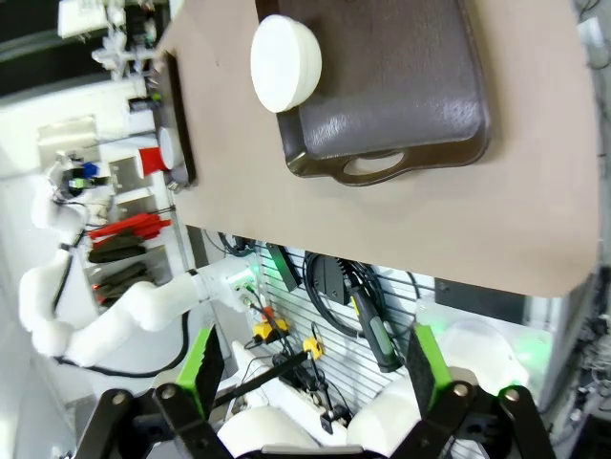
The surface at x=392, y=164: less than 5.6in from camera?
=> no
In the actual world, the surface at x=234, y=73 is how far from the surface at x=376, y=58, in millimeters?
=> 338mm
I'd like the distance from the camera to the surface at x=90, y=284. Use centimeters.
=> 344cm
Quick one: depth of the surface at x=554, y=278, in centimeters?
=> 23cm
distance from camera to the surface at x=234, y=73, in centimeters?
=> 56cm
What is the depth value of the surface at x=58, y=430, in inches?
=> 114in
